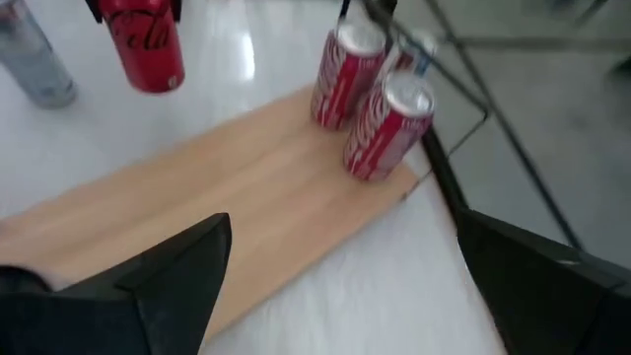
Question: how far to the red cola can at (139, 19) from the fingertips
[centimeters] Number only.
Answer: 29.2

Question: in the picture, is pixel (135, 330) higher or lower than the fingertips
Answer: lower

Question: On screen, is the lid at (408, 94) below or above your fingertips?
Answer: above

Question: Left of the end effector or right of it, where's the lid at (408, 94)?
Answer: right

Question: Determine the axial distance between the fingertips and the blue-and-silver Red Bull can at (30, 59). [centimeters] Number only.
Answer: 28.1

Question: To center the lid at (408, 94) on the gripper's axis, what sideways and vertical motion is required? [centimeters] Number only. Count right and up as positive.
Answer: [8.0, 2.5]

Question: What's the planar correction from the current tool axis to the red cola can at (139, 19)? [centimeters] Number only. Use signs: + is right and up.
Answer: [-16.7, 9.0]

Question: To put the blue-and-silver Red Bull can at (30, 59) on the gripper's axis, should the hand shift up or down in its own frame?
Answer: up

